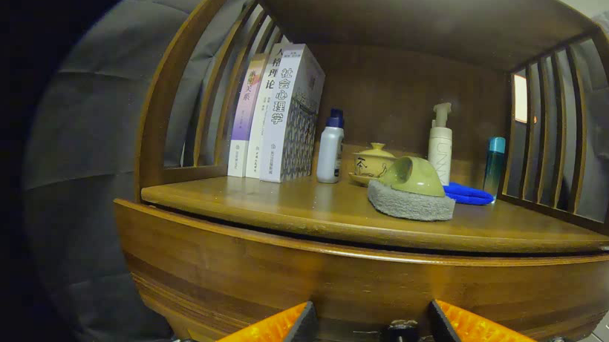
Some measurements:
Prompt: What's the range from the camera to the teal bottle @ (494, 165)? Use centimetres.
Response: 33.9

Prompt: Depth to the point at (318, 30), please. Use centimetres.
Response: 44.8

Prompt: Determine whether the pump bottle @ (440, 143) or the point at (537, 222) is closer to the camera.
Response: point at (537, 222)

Prompt: The blue cap @ (336, 121) is how far from the camera? Use centimetres.
Response: 39.5

Prompt: farther from camera: the point at (505, 278) or the point at (500, 189)?
Response: point at (500, 189)

Prompt: Of the point at (513, 254) and the point at (206, 82), which sits deeper in the scene?
Response: point at (206, 82)

